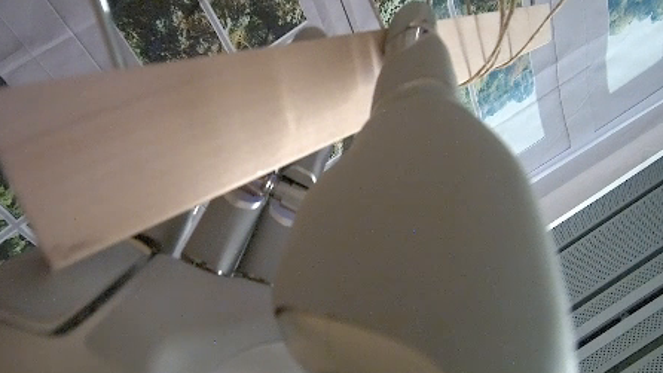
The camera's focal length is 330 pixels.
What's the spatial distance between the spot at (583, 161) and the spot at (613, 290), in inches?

30.8 inches

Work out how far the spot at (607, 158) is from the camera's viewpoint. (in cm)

79.5 centimeters

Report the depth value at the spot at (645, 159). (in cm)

82.8 centimeters

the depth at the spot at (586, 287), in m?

1.304 meters

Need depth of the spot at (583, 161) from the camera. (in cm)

77.8 centimeters

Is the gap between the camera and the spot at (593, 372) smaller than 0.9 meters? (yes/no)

no

